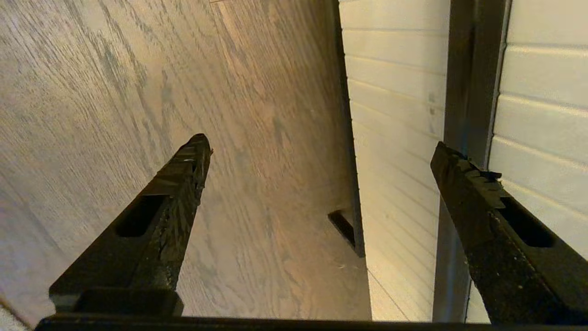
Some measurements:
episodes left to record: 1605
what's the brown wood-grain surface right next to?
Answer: a white slatted panel
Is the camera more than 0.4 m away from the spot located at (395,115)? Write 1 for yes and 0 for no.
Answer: 0
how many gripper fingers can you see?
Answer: two fingers
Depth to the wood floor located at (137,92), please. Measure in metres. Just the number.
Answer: 0.329
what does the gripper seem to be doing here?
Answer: moving up to white slatted furniture
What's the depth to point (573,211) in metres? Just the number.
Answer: 0.121
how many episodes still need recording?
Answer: there are 1605 episodes left to record.
